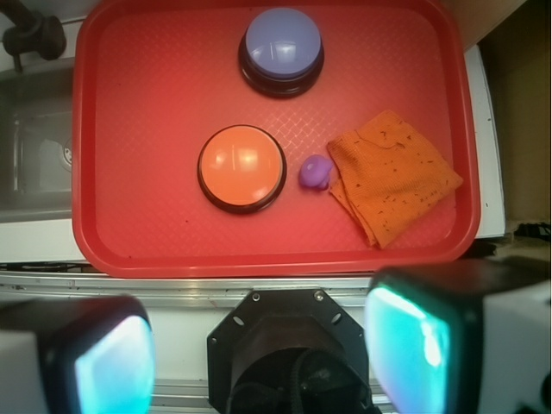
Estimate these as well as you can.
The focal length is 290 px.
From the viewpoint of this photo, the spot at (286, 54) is twenty-six centimetres away.
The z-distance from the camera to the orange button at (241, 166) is twenty-five centimetres.
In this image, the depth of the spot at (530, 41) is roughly twenty-five centimetres.
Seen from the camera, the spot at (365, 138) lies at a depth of twenty-seven centimetres.
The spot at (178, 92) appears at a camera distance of twenty-nine centimetres.
